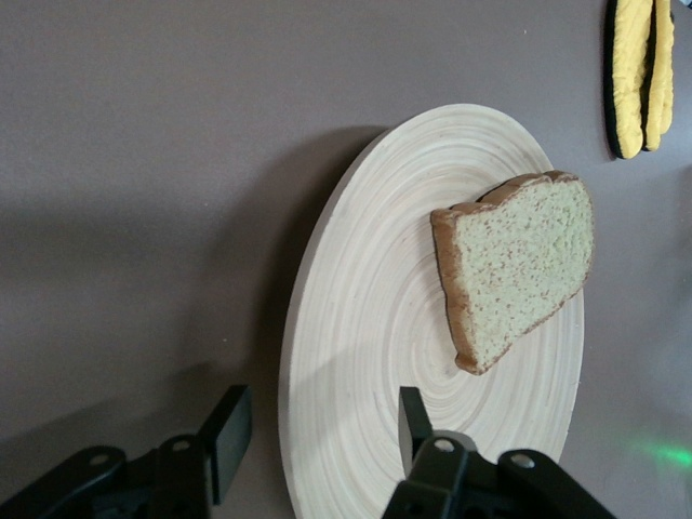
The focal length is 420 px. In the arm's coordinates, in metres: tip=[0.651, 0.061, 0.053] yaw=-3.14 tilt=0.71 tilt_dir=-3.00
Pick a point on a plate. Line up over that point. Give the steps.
Plate: pixel (366, 335)
Spot straight below the gripper: (300, 412)
Error right in the image ≈ 0.058 m
Error up in the image ≈ 0.023 m
Image right, in the arm's axes = (cos(yaw), sin(yaw)) = (cos(-3.14), sin(-3.14)) = (-1.000, -0.002)
Image up, in the arm's axes = (-sin(yaw), cos(yaw)) = (0.002, -1.000)
Move = error right * image right + error up * image up = 0.058 * (-1.000, -0.002) + 0.023 * (0.002, -1.000) = (-0.058, -0.023) m
New position = tip + move = (0.651, 0.061) + (-0.058, -0.023) = (0.593, 0.038) m
Length of the move = sqrt((-0.058)^2 + (-0.023)^2) = 0.062 m
Already lined up (within 0.02 m)? 0.062 >= 0.02, so no
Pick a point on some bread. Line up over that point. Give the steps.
Bread: pixel (515, 249)
Spot straight below the gripper: (300, 412)
Error right in the image ≈ 0.173 m
Error up in the image ≈ 0.071 m
Image right, in the arm's axes = (cos(yaw), sin(yaw)) = (cos(-3.14), sin(-3.14)) = (-1.000, -0.002)
Image up, in the arm's axes = (-sin(yaw), cos(yaw)) = (0.002, -1.000)
Move = error right * image right + error up * image up = 0.173 * (-1.000, -0.002) + 0.071 * (0.002, -1.000) = (-0.173, -0.071) m
New position = tip + move = (0.651, 0.061) + (-0.173, -0.071) = (0.478, -0.010) m
Length of the move = sqrt((-0.173)^2 + (-0.071)^2) = 0.187 m
Already lined up (within 0.02 m)? 0.187 >= 0.02, so no
